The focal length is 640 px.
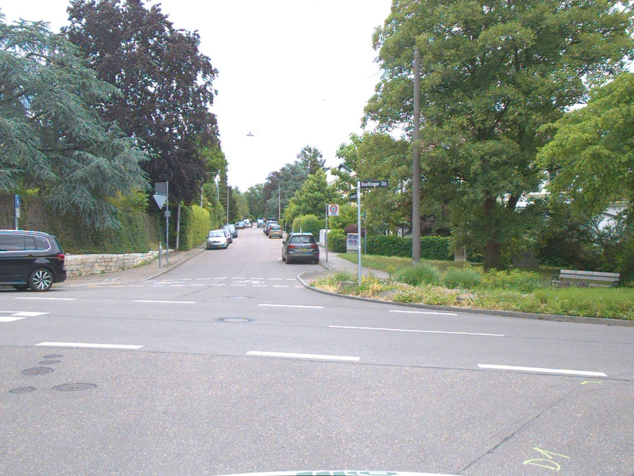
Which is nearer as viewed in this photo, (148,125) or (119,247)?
(119,247)

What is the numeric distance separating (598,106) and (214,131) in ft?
99.3

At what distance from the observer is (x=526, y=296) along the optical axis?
14822 millimetres

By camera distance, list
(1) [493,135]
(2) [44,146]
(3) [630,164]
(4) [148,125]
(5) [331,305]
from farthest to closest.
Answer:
(4) [148,125], (1) [493,135], (2) [44,146], (3) [630,164], (5) [331,305]

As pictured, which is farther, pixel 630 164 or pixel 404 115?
pixel 404 115

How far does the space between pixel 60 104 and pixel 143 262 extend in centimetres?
1181

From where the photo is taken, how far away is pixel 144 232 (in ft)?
129

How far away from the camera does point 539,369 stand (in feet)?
25.1

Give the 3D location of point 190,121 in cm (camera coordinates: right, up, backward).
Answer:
(-860, 756, -4347)

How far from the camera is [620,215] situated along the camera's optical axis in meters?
20.2

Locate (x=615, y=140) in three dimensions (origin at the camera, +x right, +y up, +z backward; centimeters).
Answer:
(927, 289, -1988)

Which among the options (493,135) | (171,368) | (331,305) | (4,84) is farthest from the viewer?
(493,135)

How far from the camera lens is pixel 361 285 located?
692 inches

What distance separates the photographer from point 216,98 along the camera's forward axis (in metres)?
43.7

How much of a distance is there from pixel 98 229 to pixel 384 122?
14336 mm

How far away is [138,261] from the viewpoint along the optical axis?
33.5 m

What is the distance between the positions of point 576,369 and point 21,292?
15.0 m

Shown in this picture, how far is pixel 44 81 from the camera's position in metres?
27.2

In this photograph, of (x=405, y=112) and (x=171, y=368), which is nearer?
(x=171, y=368)

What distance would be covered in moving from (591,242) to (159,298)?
24.7 m

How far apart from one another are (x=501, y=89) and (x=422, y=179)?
498 cm

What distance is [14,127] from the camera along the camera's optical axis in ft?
78.9

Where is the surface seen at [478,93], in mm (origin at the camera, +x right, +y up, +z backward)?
(6883, 5891, -27284)
